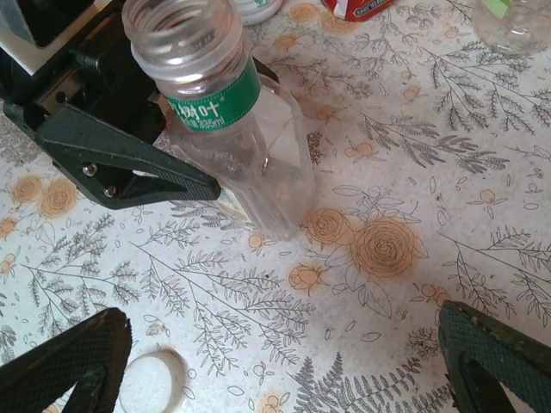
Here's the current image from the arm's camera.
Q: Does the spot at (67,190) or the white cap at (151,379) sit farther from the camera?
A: Between the spot at (67,190) and the white cap at (151,379), the object deeper in the scene is the spot at (67,190).
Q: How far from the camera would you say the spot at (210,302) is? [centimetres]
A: The estimated depth of the spot at (210,302) from the camera is 23.4 centimetres.
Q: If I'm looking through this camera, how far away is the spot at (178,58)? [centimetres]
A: The spot at (178,58) lies at roughly 11.1 centimetres from the camera.
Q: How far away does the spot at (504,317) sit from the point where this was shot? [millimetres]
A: From where the picture was taken, the spot at (504,317) is about 194 millimetres away.
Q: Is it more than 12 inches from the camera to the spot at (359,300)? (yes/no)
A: no
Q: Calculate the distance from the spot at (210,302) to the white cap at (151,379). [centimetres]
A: In the real scene, the spot at (210,302) and the white cap at (151,379) are separated by 5.9 centimetres, point to point.
